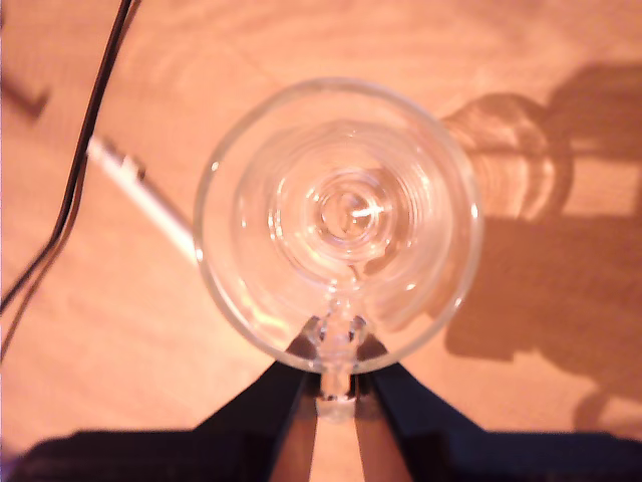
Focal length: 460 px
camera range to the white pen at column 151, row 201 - 24.1cm
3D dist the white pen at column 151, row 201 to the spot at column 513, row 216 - 17.9cm
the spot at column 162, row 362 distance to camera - 25.0cm
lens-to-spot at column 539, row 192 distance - 20.2cm
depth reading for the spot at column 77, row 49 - 25.2cm
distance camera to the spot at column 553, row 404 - 20.5cm
